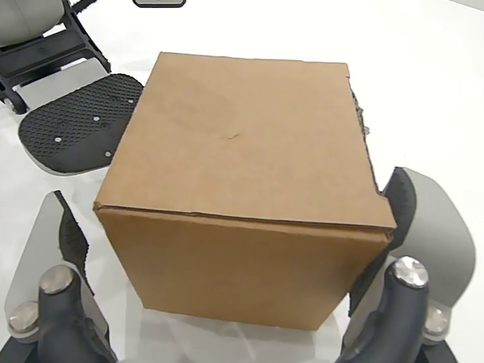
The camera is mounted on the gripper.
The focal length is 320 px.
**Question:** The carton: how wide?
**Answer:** about 3.2 inches

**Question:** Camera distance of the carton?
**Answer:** about 3.8 inches

